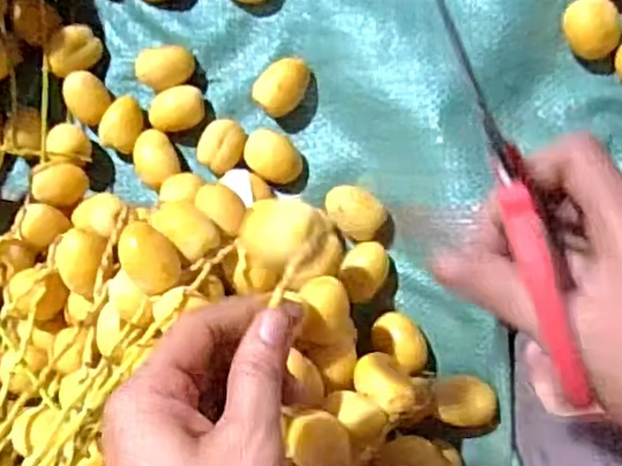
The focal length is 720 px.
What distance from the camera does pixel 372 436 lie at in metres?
0.38

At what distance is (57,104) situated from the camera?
50.1 cm

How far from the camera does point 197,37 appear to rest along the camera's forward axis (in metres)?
0.50

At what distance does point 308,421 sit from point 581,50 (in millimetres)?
286

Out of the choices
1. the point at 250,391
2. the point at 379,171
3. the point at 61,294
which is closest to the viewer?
the point at 250,391

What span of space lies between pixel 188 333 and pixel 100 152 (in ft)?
0.92

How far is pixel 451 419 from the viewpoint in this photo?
43.9 cm

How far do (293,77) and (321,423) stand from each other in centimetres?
22.6

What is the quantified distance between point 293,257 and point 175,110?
9.30 inches

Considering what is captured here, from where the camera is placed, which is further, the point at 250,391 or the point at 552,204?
the point at 552,204

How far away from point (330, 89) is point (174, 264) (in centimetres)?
18.0

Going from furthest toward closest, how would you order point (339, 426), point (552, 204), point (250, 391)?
point (339, 426) → point (552, 204) → point (250, 391)

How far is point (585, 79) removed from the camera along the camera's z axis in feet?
1.54

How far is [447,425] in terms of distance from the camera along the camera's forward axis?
0.44 meters

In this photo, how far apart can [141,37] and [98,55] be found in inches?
1.31

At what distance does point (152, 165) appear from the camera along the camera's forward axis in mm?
479

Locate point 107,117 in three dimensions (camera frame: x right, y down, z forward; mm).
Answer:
(-140, -80, 490)

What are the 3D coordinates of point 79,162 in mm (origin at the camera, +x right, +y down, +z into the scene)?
(-158, -48, 483)

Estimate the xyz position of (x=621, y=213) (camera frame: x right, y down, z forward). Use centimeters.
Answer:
(11.1, -0.7, 27.0)

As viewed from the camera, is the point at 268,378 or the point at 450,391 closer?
the point at 268,378

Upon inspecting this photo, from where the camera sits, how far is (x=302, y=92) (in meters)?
0.48

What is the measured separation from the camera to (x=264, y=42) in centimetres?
49.6

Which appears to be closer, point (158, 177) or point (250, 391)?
point (250, 391)
